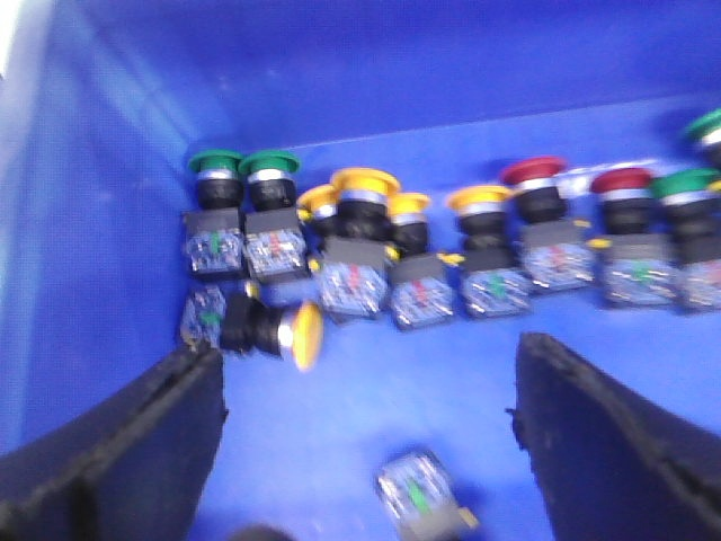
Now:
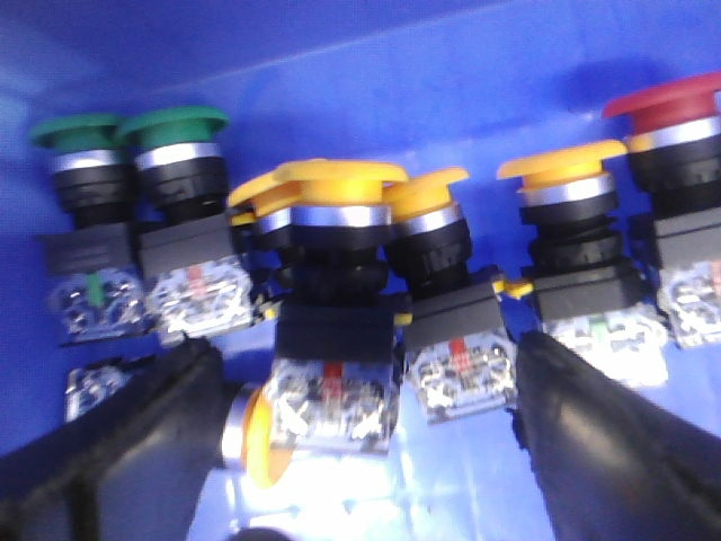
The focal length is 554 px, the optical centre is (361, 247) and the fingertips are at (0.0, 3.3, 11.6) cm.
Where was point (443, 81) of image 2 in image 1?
[418, 161]
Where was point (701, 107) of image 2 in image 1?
[546, 172]
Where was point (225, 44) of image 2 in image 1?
[304, 127]
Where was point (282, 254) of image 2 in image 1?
[323, 232]
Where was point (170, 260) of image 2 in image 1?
[261, 228]
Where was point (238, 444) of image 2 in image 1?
[289, 339]
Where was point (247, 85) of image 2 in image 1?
[308, 153]
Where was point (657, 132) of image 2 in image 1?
[526, 183]
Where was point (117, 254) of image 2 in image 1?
[231, 223]
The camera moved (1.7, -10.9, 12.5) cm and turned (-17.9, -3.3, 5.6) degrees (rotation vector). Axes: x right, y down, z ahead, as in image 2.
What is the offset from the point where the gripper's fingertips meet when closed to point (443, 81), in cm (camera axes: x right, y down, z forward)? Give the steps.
Match in image 1: (418, 161)
Lens distortion: small
With the camera's turn undone = (418, 161) rotated by (17.9, 3.3, -5.6) degrees = (440, -41)
Parallax in y = -41 - 81 = -122 px
Pixels from centre = -41 - 247 = -288 px
Depth = (focal length * move down - pixels from centre * move ahead) / parallax = (554 * (-10.9) - (-288) * 12.5) / (-122) = (-6038.6 - (-3600)) / (-122) = -2438.6 / (-122) = 20.0 cm
Right of the camera = (x - centre x) * depth / focal length = (443 - 361) * 20.0 / 554 = 3.0 cm
Down from the camera = (y - centre y) * depth / focal length = (81 - 247) * 20.0 / 554 = -6.0 cm
Offset = (right, down, depth) - fingertips = (3.0, -6.0, 20.0) - (0.0, 3.3, 11.6) = (3.0, -9.3, 8.4) cm
Between the fingers? no
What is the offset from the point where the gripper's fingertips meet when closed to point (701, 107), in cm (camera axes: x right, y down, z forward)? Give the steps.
Match in image 1: (546, 172)
Lens distortion: small
With the camera's turn undone = (546, 172) rotated by (17.9, 3.3, -5.6) degrees = (586, -45)
Parallax in y = -45 - 107 = -152 px
Pixels from centre = -45 - 247 = -292 px
Depth = (focal length * move down - pixels from centre * move ahead) / parallax = (554 * (-10.9) - (-292) * 12.5) / (-152) = (-6038.6 - (-3650)) / (-152) = -2388.6 / (-152) = 15.7 cm
Right of the camera ~ 9.5 cm
Down from the camera ~ -3.9 cm
Offset = (right, down, depth) - fingertips = (9.5, -3.9, 15.7) - (0.0, 3.3, 11.6) = (9.5, -7.2, 4.1) cm
Between the fingers? no
